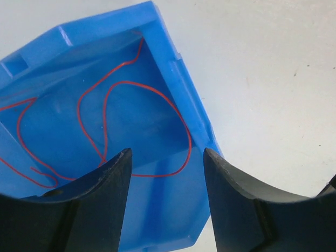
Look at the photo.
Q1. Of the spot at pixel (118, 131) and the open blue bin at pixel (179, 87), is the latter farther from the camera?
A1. No

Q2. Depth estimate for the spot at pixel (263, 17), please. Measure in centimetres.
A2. Roughly 18.0 centimetres.

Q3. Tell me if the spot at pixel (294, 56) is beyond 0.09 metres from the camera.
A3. Yes

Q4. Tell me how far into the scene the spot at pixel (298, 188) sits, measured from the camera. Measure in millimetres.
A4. About 247 millimetres from the camera.

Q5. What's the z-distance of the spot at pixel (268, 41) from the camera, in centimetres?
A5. Roughly 18.7 centimetres.

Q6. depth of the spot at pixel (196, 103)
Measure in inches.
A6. That's 6.7 inches.

